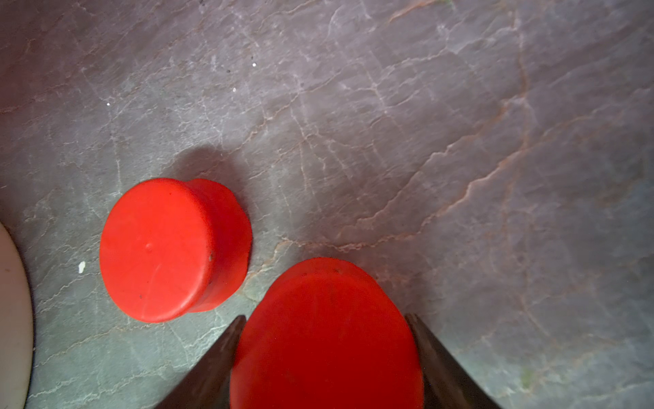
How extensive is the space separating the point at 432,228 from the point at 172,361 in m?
0.162

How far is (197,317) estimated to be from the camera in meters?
0.133

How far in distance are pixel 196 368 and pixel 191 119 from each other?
0.431 feet

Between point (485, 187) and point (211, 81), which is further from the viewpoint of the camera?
point (211, 81)

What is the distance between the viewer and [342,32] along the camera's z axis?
0.132 m

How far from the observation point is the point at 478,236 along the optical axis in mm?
109

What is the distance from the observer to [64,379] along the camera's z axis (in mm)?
146

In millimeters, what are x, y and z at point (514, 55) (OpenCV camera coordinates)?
(95, -67, 114)

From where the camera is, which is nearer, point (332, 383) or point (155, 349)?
point (332, 383)

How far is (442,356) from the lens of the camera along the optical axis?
0.071 m

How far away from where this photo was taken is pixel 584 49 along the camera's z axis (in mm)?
108

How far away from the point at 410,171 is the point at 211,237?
0.101 m

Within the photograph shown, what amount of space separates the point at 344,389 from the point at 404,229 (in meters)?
0.073

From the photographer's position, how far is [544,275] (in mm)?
103

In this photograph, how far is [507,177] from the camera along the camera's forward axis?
4.30 inches

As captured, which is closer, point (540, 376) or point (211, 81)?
point (540, 376)

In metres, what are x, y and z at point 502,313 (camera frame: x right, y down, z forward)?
(0.082, 0.048, 0.105)

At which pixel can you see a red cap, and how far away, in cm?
[325, 353], 6.6 cm
